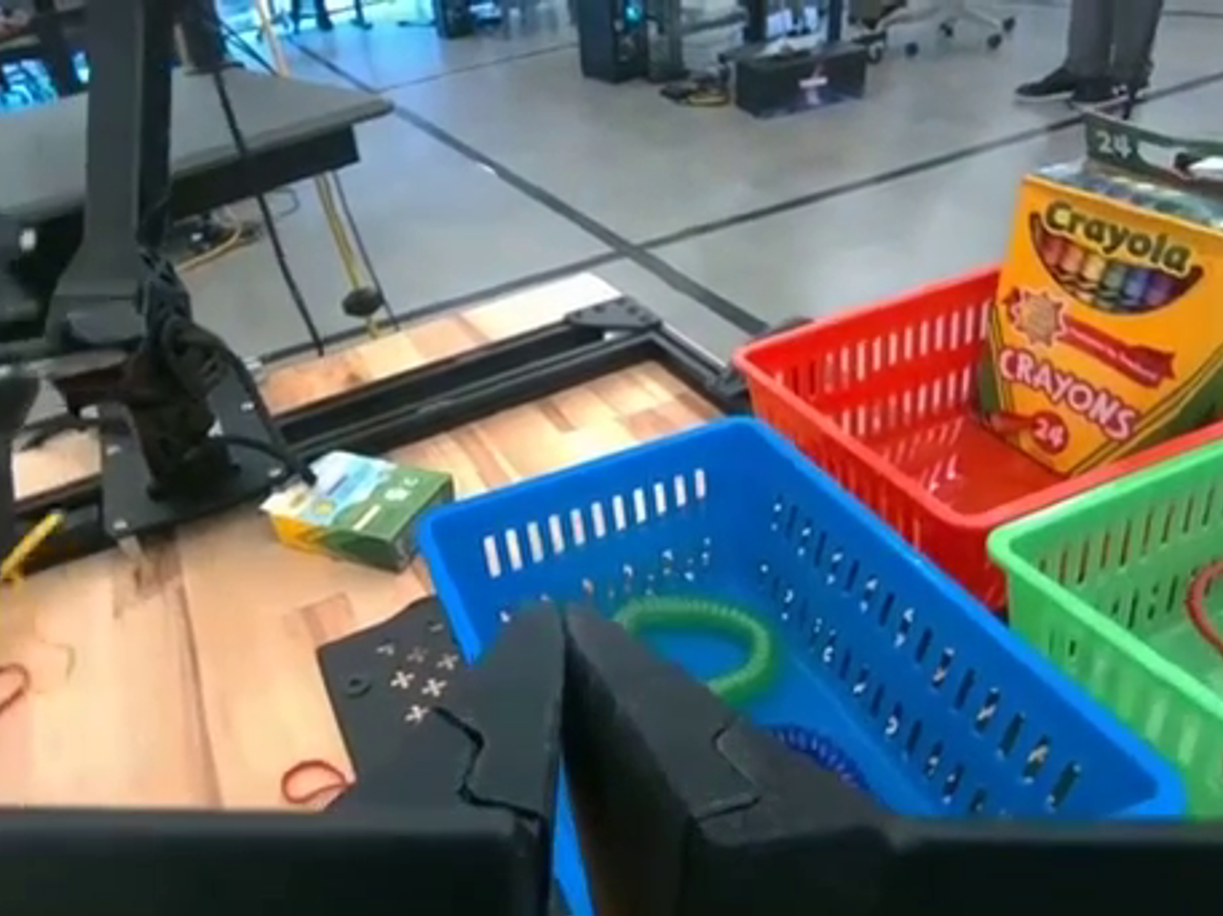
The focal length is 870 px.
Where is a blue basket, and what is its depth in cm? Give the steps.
Location: (927, 708)
Edges: (489, 495), (1111, 718)
Size in the image = √((1111 - 489)² + (718 - 495)²) = 661 px
Real size ≈ 15.7 cm
Distance = focal length · real size / size in the image = 870 · 15.7 / 661 = 20.7 cm
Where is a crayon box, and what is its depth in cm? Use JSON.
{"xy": [1165, 229], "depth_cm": 24.7}
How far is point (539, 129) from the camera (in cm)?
447.1
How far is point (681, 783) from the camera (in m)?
0.06
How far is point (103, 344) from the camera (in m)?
0.39
